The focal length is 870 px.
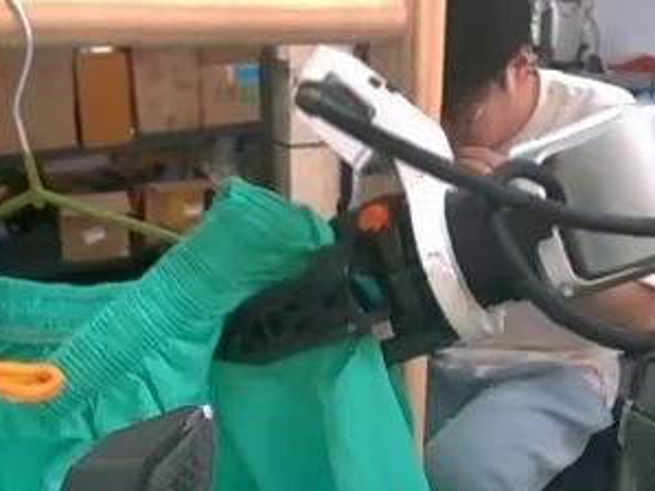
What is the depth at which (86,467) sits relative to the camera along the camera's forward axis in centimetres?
8.0

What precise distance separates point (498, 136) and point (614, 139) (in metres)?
0.726

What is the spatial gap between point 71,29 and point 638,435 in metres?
0.301

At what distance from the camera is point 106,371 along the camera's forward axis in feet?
0.971

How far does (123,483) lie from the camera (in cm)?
7.7

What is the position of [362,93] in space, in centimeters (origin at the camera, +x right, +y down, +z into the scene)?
(1.2, -4.8, 28.6)

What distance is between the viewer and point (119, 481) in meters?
0.078

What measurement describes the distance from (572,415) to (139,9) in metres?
0.787

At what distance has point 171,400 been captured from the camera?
29.9 centimetres

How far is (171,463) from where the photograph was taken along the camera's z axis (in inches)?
3.33

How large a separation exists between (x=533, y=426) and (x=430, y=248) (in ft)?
2.487

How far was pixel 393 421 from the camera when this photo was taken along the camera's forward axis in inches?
11.76

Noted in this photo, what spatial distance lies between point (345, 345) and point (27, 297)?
11.7 cm

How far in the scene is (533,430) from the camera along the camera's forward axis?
38.43 inches

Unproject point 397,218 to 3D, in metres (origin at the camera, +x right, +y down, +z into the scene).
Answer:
(0.023, -0.008, 0.283)

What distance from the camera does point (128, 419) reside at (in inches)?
11.64

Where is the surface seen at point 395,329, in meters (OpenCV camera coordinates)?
(0.024, 0.030, 0.298)
